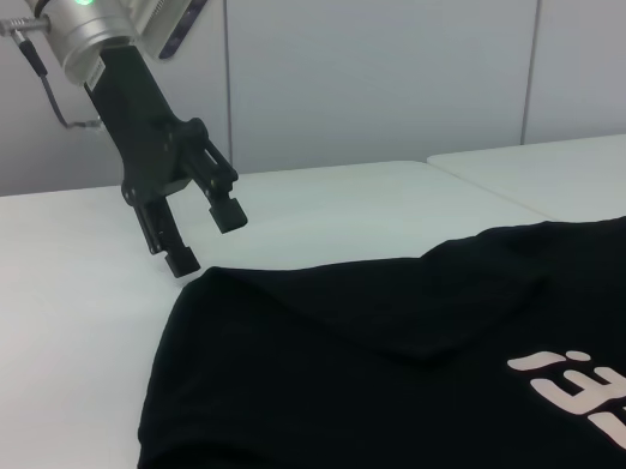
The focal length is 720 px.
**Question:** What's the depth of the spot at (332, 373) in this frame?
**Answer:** 403 millimeters

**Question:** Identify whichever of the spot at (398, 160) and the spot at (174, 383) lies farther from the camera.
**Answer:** the spot at (398, 160)

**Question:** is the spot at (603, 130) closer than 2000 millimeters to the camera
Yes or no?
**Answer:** yes

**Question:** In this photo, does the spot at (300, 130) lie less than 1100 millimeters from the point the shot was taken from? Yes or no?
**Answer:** yes

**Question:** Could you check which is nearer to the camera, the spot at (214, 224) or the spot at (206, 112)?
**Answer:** the spot at (214, 224)

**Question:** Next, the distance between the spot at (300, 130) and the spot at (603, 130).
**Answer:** 437 millimeters

